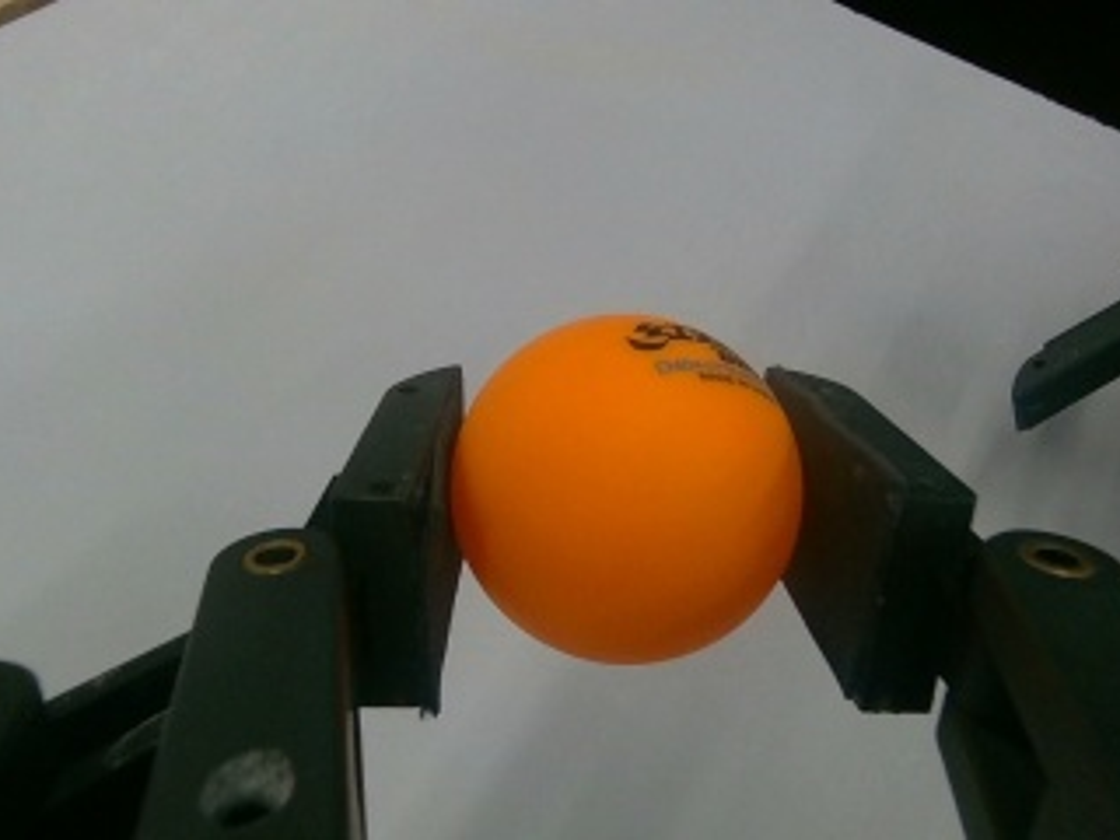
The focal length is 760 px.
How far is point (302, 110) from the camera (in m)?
0.28
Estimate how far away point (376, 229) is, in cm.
25.4
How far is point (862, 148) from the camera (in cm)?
31.5
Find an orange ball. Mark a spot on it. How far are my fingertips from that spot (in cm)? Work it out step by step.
Where the fingertips would meet: at (600, 470), depth ≈ 11.4 cm
Orange ball: at (624, 456), depth ≈ 8.1 cm
Forward = object depth − fingertip depth = 8.1 − 11.4 = -3.3 cm
Right of the fingertips ≈ 0.0 cm
Down from the fingertips ≈ -0.4 cm
Total distance = √(forward² + right² + down²) = √((-3.3)² + 0.0² + (-0.4)²) = 3.3 cm
